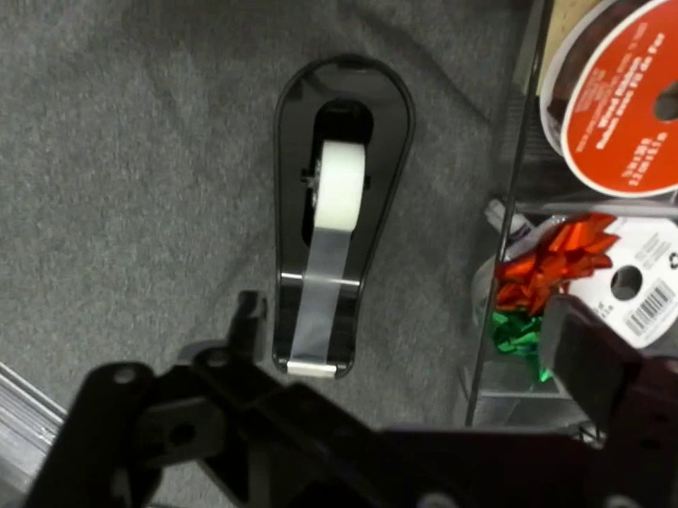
Operator: So how far away from us is the tape dispenser at (381, 161) in this picture?
Robot: 24.1cm
Operator: How far is the red-faced spool at (631, 144) away from the tape dispenser at (381, 161)?
Robot: 11.6cm
Operator: Find the real distance, not the image one, between the point at (376, 174) and the green bow at (515, 331).
Robot: 12.6cm
Operator: What's the depth of the red-faced spool at (631, 144) in this frame?
Robot: 24.8cm
Operator: What's the depth of the red bow at (556, 260) in this frame?
Robot: 24.9cm
Operator: Camera distance of the pale roll at (342, 188)?
Robot: 23.8cm
